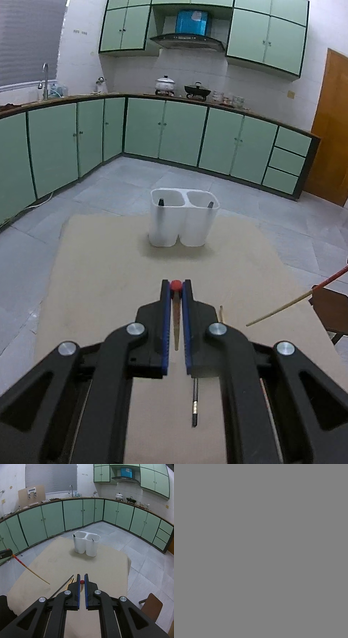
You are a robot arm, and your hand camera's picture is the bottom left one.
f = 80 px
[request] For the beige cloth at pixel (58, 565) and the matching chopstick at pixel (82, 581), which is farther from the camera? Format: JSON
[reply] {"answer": "beige cloth"}
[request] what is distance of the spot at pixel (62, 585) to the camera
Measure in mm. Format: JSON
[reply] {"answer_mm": 351}
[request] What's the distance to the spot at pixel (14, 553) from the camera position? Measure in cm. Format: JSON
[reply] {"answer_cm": 111.5}
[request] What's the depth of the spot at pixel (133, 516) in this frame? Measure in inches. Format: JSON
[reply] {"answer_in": 68.4}
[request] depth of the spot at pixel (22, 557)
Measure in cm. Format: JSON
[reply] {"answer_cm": 115.8}
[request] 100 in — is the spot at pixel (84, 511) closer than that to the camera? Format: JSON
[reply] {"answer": true}
